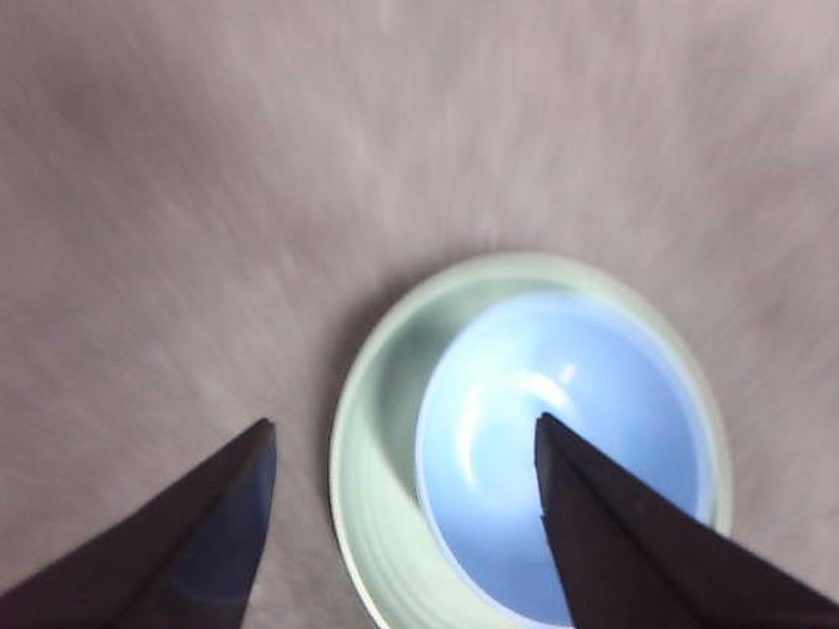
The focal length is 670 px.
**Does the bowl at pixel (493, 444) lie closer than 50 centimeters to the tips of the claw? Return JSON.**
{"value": true}

